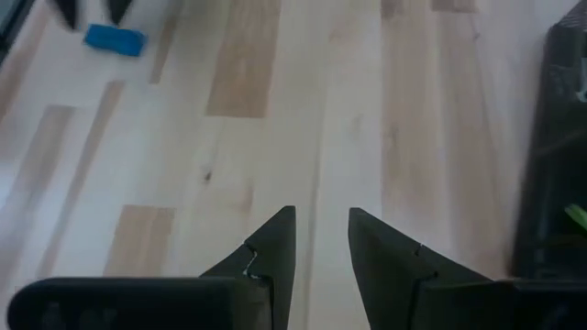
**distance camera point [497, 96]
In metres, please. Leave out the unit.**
0.224

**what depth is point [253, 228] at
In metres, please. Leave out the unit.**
0.197

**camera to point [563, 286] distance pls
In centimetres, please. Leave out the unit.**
3.6

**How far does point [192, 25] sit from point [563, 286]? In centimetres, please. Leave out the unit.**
29.0

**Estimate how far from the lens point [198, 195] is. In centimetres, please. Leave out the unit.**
20.6

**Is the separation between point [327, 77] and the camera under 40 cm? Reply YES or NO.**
YES.

